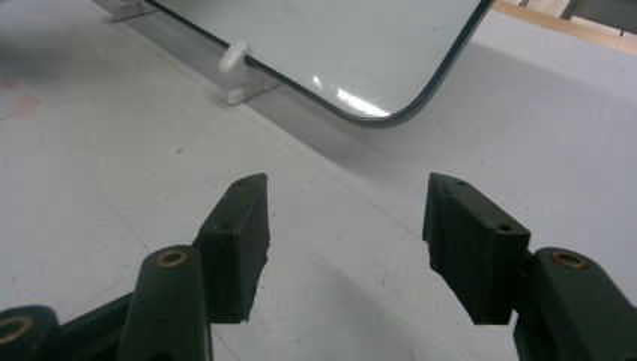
In the real scene, pixel <314, 119> and the white clip located at <235, 56> are separated by 6.2 cm, point to point.
Looking through the camera, pixel <410, 274> is about 14.9 cm away.
Seen from the camera, pixel <187, 113> lies at a depth of 21.3 cm.
